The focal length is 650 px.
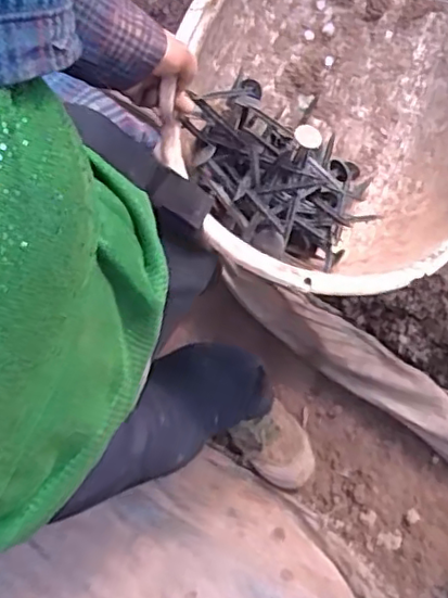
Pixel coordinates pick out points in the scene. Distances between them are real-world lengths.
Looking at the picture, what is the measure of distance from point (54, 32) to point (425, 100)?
675mm

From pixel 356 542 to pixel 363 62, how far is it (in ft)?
2.675

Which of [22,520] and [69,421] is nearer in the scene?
[69,421]

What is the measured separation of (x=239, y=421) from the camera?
3.840 ft

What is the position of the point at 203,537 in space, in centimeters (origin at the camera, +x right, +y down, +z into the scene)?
(-2.0, 35.8, 114.8)

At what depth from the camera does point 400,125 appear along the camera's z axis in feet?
2.729

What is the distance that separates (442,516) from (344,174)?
0.694 m

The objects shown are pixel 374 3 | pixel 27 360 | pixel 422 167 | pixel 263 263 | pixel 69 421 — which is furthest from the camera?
pixel 422 167

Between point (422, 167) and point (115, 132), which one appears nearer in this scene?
point (115, 132)

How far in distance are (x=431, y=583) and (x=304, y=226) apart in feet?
2.332

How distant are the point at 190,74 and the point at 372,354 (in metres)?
0.719

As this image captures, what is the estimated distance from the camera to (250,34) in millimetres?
738

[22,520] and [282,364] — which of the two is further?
[282,364]

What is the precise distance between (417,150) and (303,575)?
27.38 inches

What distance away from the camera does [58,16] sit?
26.2 centimetres

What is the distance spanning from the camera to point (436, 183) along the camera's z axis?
0.808 meters

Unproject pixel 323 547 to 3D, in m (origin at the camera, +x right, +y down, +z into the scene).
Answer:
(0.172, 0.390, 1.158)

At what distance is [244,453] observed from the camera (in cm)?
121.0

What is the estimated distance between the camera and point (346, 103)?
0.800 m

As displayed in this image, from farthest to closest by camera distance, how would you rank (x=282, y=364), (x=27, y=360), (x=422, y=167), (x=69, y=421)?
(x=282, y=364), (x=422, y=167), (x=69, y=421), (x=27, y=360)

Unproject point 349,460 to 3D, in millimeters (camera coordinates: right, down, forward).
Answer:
(231, 278, 1228)

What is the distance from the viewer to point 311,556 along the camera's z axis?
1149mm

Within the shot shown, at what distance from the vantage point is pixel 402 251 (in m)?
0.808
